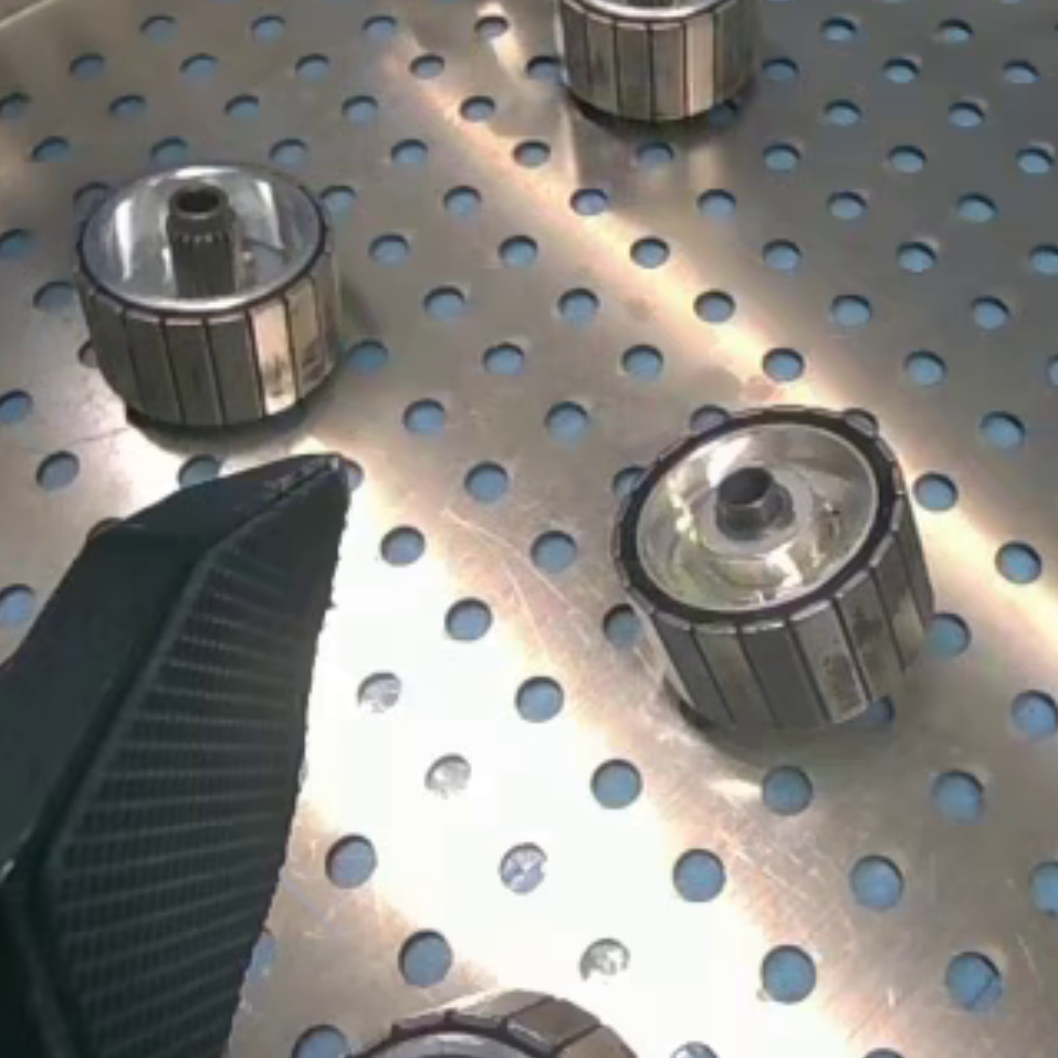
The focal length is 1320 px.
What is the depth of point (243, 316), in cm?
20.1
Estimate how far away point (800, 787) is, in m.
0.180
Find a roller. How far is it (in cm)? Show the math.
Pixel: (767, 565)
Edges: (733, 420), (816, 731)
Size in pixels = sqrt((816 - 733)**2 + (731 - 420)**2) = 322 px
Actual size ~ 4.3 cm
Depth = focal length * actual size / size in pixels = 1320 * 4.3 / 322 = 17.6 cm
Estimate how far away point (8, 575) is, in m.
0.200
